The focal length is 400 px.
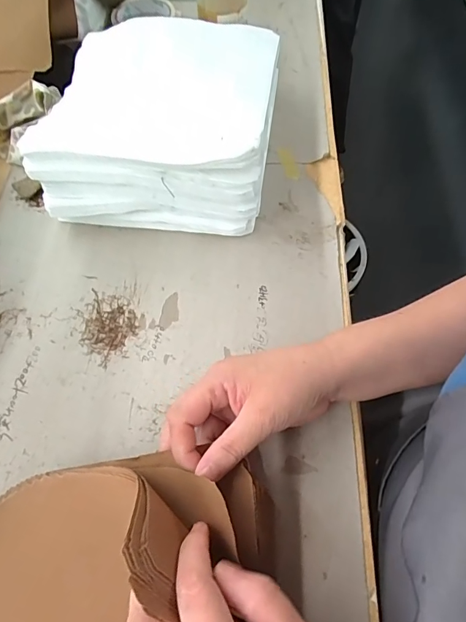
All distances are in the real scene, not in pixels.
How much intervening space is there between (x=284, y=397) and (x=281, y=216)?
21.9cm

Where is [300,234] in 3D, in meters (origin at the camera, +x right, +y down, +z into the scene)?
(0.068, -0.077, 0.406)

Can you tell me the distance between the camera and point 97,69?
0.433 metres

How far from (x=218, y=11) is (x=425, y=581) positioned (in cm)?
56.5

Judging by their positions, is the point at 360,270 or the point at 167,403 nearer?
the point at 167,403

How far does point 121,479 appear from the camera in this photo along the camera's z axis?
0.268 meters

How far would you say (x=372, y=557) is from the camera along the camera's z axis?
10.97 inches

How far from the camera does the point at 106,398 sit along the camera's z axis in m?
0.342

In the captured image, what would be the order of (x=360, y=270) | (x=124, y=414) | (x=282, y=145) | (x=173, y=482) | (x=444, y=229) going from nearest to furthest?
1. (x=173, y=482)
2. (x=124, y=414)
3. (x=282, y=145)
4. (x=360, y=270)
5. (x=444, y=229)

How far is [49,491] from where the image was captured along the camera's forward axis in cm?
27.6

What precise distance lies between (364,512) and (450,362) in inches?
5.36

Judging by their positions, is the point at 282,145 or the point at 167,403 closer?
the point at 167,403

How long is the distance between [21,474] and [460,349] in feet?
1.186

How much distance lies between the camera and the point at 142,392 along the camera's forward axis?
0.342 m

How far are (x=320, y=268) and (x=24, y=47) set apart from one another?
430 millimetres

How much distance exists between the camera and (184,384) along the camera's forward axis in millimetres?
344

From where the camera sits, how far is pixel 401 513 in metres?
0.276

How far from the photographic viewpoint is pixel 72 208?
39.2 centimetres

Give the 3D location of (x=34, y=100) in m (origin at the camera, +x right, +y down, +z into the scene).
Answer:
(-0.229, -0.243, 0.464)

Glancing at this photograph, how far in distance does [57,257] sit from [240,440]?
276mm

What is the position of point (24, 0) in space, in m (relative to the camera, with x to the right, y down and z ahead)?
(-0.241, -0.359, 0.464)

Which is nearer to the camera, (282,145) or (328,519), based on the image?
(328,519)

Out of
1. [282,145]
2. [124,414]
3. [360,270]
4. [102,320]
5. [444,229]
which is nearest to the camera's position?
[124,414]
